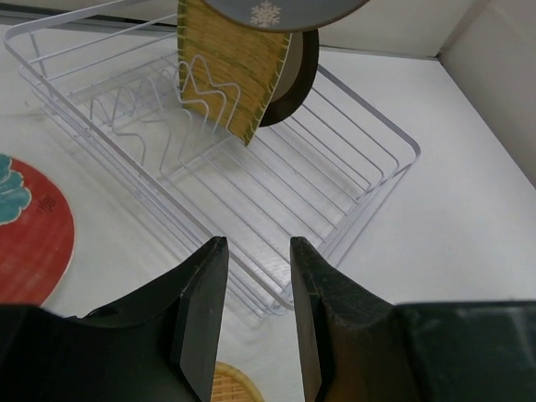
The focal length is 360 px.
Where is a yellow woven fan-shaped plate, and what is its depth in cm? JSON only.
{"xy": [245, 56], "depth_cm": 44.5}
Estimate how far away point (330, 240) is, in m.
0.494
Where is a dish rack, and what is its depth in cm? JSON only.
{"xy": [315, 174], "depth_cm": 55.1}
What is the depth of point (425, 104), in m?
0.769
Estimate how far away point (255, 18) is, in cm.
29.8
